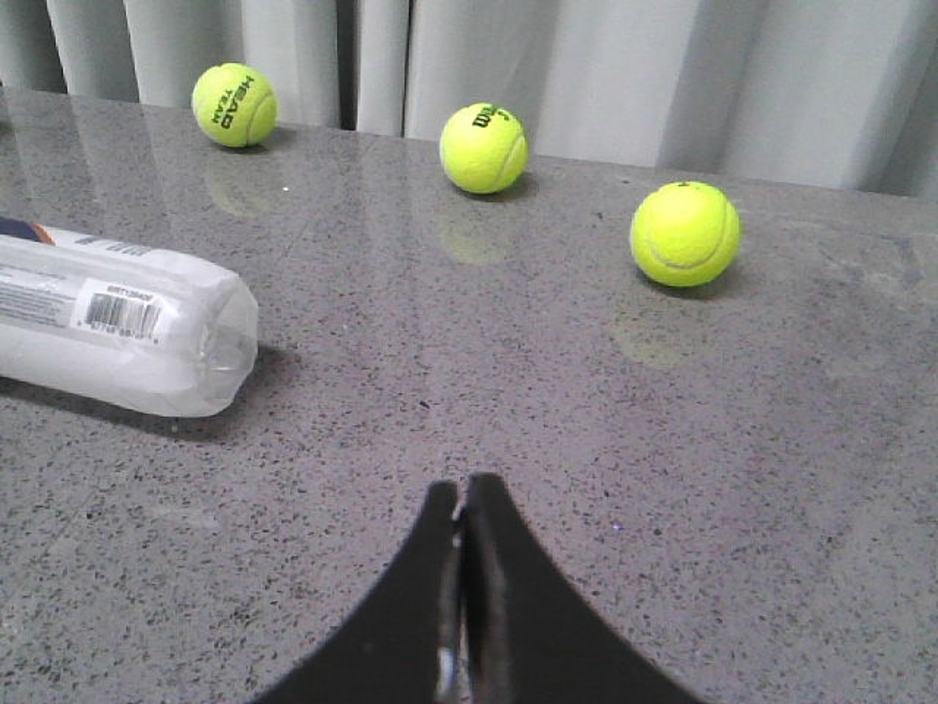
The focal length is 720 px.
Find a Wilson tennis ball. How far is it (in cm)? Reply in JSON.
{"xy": [484, 143], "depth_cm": 53.7}
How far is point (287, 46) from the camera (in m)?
0.639
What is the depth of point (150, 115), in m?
0.672
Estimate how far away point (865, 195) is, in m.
0.629
